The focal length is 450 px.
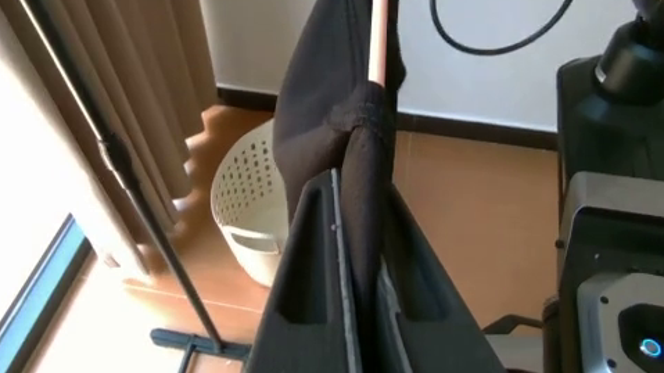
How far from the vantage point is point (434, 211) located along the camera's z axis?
1529 millimetres

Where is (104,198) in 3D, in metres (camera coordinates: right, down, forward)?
(-0.533, 0.029, 1.035)

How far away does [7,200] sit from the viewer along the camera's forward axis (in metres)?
1.219

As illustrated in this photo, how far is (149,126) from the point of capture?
3.886 feet

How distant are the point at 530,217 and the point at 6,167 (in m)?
1.591

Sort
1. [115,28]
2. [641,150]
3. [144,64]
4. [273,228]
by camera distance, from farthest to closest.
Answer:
[273,228] → [144,64] → [115,28] → [641,150]

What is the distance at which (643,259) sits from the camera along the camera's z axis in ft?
1.557

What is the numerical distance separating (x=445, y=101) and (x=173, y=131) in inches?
37.27

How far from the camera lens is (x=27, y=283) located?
1.305 m

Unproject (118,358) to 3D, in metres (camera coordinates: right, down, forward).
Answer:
(-0.595, 0.479, 1.208)

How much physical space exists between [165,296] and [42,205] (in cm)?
47.7

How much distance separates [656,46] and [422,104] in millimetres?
1161

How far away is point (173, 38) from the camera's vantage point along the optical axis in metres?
1.376

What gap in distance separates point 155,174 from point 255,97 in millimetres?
679

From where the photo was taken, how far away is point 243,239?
1072 mm

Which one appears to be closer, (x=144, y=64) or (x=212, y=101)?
(x=144, y=64)

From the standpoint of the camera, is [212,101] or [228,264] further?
[212,101]

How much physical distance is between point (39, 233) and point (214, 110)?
0.789 metres

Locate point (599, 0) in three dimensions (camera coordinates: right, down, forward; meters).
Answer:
(0.740, -0.514, 1.287)

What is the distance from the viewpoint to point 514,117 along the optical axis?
1647 mm

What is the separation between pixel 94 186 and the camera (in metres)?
0.981

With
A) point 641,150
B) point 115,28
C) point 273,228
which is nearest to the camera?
point 641,150
